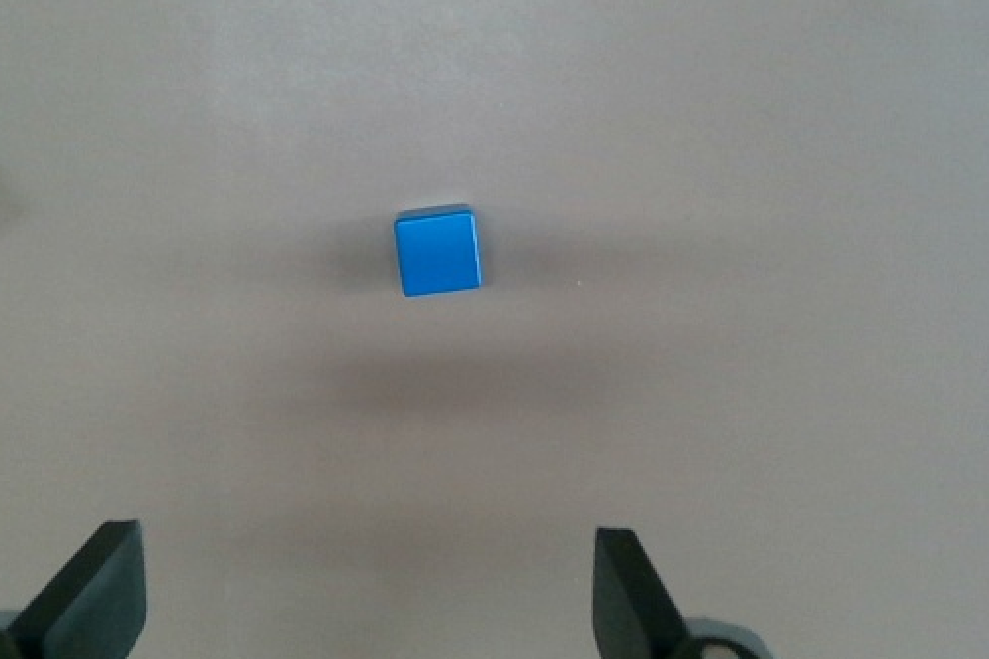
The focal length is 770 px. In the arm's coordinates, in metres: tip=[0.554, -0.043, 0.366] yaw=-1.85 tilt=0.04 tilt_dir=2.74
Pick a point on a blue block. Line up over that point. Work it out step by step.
Blue block: pixel (440, 254)
Going straight down, the gripper lands at: (407, 277)
Gap right in the image ≈ 0.021 m
Gap up in the image ≈ 0.014 m
Image right, in the arm's axes = (cos(yaw), sin(yaw)) = (cos(-1.85), sin(-1.85)) = (-0.276, -0.961)
Image up, in the arm's axes = (-sin(yaw), cos(yaw)) = (0.961, -0.276)
Move = gap right · image right + gap up · image up = 0.021 · (-0.276, -0.961) + 0.014 · (0.961, -0.276) = (0.008, -0.024) m
Target = tip + move = (0.554, -0.043) + (0.008, -0.024) = (0.562, -0.067) m
Length of the move = √(0.008² + (-0.024)²) = 0.025 m
Lined up already (within 0.02 m)? 0.025 ≥ 0.02, so no
